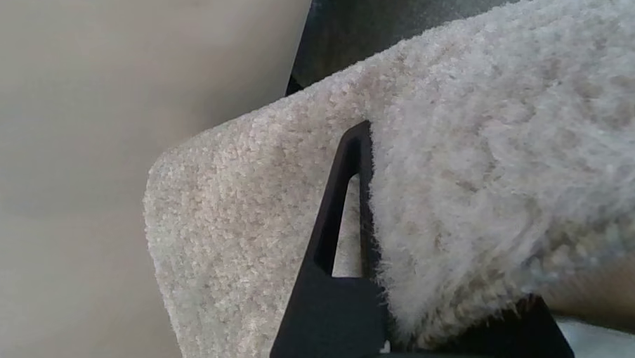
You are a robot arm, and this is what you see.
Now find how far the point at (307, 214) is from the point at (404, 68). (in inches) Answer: 2.1 inches.
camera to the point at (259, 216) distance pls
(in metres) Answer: 0.154 metres.
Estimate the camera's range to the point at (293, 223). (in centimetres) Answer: 14.5 centimetres.
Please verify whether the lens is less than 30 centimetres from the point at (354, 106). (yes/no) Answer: Yes.
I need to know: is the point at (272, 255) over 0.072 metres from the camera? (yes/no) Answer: Yes.
